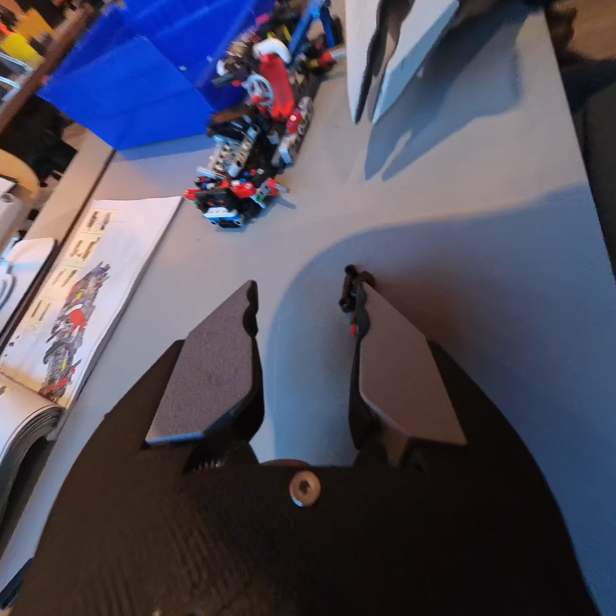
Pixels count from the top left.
Q1. Compute the depth of the spot at pixel 239,19 in camera coordinates. Report lengths in inches. Answer in a sentence.
A1. The camera is separated from the spot at pixel 239,19 by 12in.

Q2. Please tell me the depth of the blue bin @ 140,86 as seen from the camera. Report lengths in inches. Answer in a sentence.
A2. The camera is separated from the blue bin @ 140,86 by 12in.

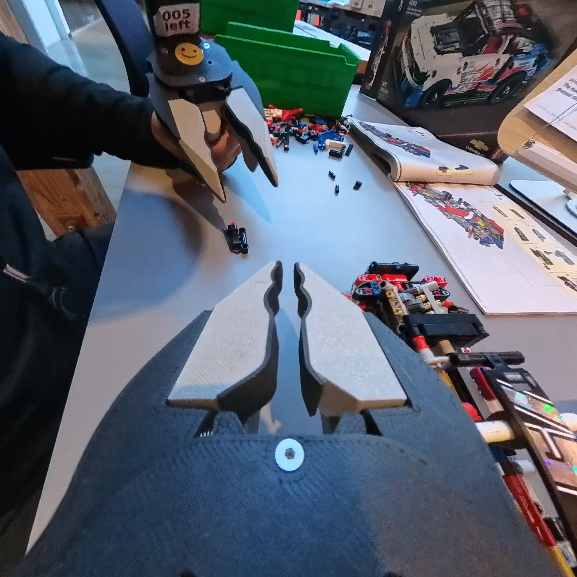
Q3. Compute the depth of the sub-assembly @ 236,237 in camera coordinates. Report lengths in inches. Answer in a sentence.
A3. The camera is separated from the sub-assembly @ 236,237 by 10in.

Q4. Please tell me the depth of the green bin @ 290,68 as seen from the camera. Report lengths in inches. Answer in a sentence.
A4. The camera is separated from the green bin @ 290,68 by 19in.

